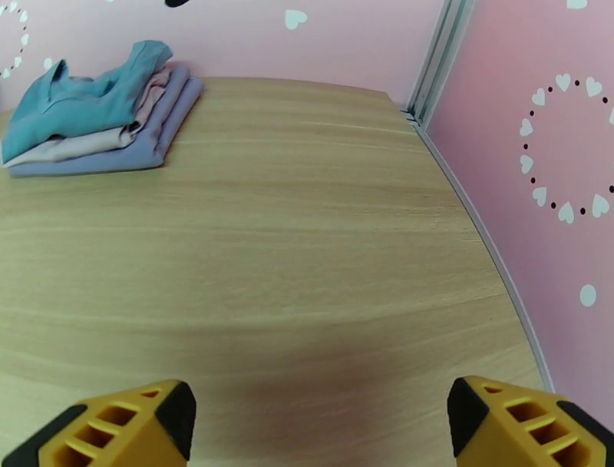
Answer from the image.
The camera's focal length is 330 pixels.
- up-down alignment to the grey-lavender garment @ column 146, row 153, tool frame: 4 cm up
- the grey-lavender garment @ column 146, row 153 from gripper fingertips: 27 cm
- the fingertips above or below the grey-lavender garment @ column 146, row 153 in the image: below
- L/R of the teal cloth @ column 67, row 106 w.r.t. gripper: left
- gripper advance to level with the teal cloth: 20 cm
